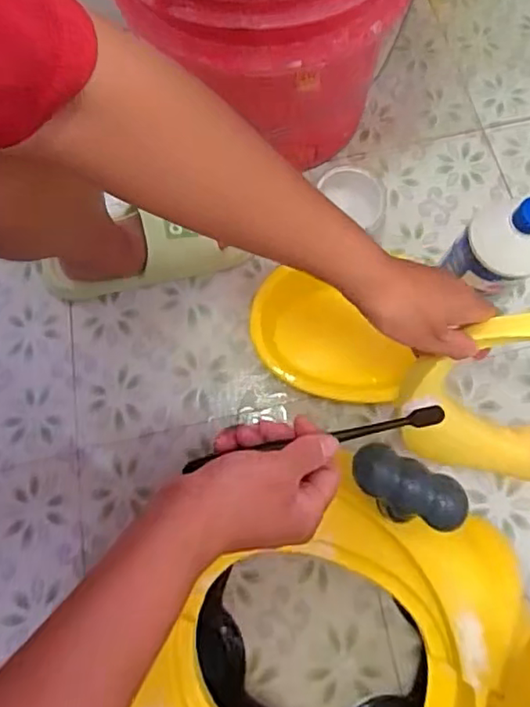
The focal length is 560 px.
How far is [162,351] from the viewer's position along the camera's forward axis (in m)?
0.73

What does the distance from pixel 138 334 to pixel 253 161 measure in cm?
48.6

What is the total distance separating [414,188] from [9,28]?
2.070ft

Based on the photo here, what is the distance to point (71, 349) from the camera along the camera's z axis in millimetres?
735

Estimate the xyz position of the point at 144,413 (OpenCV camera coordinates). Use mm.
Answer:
(-140, 53, 719)

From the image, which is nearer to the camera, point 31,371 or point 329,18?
point 329,18

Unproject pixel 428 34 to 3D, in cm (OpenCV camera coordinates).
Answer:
(25.5, -49.0, 75.2)

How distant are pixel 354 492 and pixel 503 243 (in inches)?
10.07

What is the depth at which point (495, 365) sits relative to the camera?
694mm

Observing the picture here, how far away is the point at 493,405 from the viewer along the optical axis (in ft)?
2.28

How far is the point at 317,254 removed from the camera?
33.3 cm

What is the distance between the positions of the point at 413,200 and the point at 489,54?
0.28 metres

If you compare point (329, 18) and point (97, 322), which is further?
point (97, 322)

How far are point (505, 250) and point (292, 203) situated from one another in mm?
293

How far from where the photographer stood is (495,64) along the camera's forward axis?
745mm

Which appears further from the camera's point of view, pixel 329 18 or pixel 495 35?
pixel 495 35

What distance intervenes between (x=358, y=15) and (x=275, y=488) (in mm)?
366

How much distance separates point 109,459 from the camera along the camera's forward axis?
715 mm

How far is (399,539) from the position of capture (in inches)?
20.35

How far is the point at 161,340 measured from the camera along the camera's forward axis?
731mm

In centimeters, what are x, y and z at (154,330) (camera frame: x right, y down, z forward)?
(-13.7, -4.4, 73.4)
